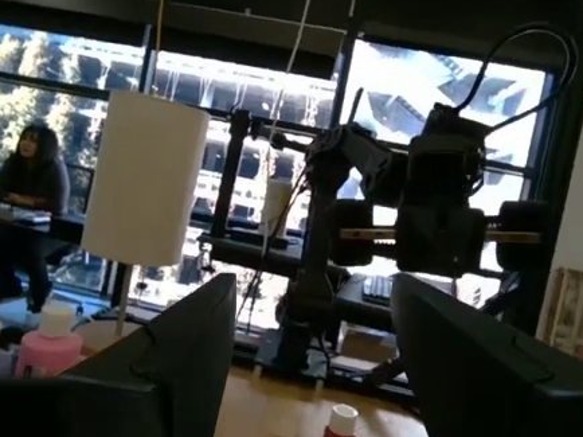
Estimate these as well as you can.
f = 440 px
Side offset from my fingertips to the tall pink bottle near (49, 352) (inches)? Left: 8.0 in
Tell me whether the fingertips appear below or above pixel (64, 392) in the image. Above
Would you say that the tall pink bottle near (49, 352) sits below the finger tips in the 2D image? Yes
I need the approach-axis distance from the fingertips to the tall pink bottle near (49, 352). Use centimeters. ~21.3 cm
